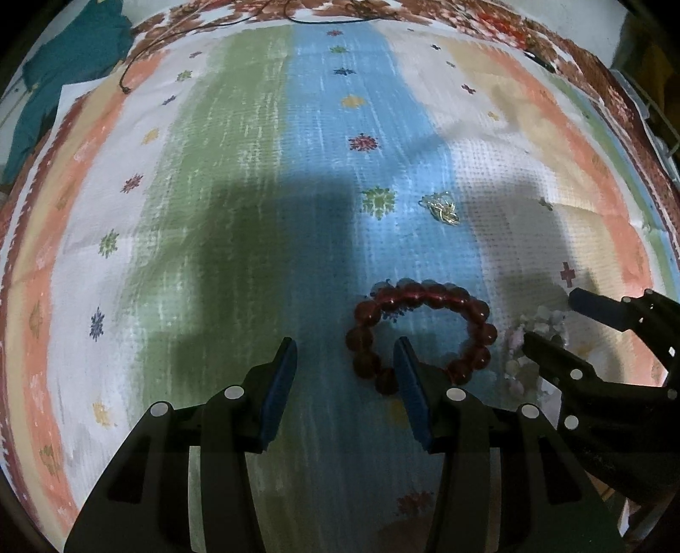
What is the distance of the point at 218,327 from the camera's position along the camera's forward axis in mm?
121

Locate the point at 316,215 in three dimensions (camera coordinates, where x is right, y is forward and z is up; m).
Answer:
(-0.016, 0.145, 0.037)

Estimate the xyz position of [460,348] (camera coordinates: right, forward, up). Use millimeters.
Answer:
(62, 128, -37)

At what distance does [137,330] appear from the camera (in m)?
0.114

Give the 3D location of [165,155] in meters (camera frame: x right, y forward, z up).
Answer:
(-0.147, 0.159, 0.103)

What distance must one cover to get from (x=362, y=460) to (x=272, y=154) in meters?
0.193

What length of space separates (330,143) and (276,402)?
0.162 m

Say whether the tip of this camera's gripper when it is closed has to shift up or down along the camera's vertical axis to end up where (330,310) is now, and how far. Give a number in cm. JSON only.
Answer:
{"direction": "up", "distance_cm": 2.0}

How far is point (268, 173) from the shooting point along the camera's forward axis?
15.5cm

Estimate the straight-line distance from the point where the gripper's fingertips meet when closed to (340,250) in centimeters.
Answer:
5.2

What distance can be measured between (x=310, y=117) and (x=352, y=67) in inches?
4.04

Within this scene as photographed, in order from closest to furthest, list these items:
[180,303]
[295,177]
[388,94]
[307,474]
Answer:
[307,474] → [180,303] → [295,177] → [388,94]

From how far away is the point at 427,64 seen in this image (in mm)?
220

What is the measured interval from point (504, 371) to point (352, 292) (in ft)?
0.326

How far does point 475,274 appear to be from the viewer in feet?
0.456

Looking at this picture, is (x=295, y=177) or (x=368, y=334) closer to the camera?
(x=368, y=334)

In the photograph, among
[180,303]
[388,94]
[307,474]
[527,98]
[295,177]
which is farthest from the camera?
[527,98]

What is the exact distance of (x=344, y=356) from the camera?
0.124m

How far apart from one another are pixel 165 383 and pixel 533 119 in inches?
16.07

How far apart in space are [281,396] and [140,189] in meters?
0.184

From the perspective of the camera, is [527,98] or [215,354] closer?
[215,354]

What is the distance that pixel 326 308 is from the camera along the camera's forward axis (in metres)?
0.130

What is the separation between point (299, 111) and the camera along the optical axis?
17.7 cm

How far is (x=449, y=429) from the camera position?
65 mm

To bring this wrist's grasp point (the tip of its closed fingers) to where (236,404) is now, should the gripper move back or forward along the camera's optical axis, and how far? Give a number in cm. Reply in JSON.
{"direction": "back", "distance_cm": 6.1}

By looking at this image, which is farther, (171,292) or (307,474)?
(171,292)

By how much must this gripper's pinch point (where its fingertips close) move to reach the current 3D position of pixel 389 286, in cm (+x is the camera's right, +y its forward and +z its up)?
(2.4, 0.4, 3.2)
